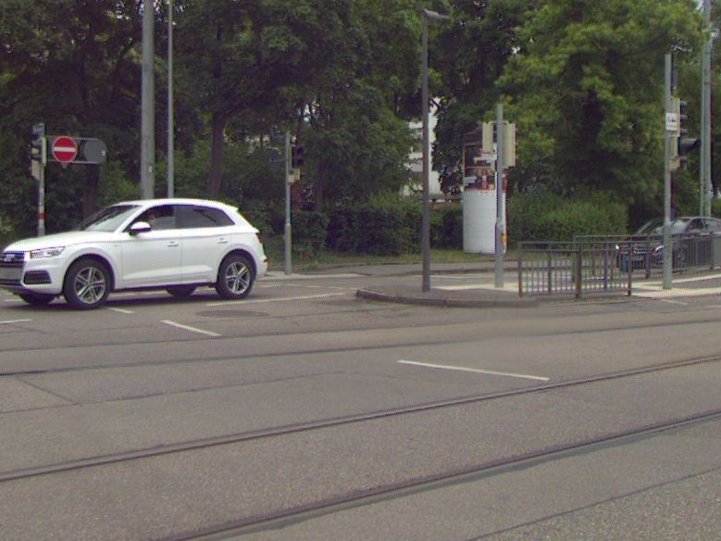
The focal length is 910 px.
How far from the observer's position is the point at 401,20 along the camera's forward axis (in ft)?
72.7

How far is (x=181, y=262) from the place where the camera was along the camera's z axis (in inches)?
574

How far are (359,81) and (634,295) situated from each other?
16247 millimetres

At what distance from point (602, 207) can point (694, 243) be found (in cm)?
1092

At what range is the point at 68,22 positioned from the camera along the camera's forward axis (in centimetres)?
2835

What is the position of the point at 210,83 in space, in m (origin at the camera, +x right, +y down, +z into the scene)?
(-3.93, -4.67, 23.26)

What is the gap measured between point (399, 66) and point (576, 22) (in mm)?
10777

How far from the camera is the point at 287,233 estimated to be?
26.6m

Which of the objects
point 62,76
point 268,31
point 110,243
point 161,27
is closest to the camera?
point 110,243

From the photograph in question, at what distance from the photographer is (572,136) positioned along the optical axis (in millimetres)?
36115

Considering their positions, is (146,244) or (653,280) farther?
(653,280)

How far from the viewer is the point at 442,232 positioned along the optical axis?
3528cm

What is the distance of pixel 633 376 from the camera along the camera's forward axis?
27.5ft

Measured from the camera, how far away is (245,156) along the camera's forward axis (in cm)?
3651

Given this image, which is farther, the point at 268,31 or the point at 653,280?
the point at 268,31

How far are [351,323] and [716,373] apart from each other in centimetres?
434

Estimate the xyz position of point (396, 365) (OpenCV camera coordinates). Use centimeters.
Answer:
(31, 84, 871)

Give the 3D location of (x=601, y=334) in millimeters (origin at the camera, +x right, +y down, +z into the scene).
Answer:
(2719, 692, 10873)

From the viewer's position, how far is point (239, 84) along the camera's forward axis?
22.6m

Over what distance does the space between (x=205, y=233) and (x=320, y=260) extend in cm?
1012

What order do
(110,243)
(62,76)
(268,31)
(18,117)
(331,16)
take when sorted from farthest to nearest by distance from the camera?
(62,76), (18,117), (331,16), (268,31), (110,243)

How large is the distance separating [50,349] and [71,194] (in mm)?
25792

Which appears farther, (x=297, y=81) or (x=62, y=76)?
(x=62, y=76)
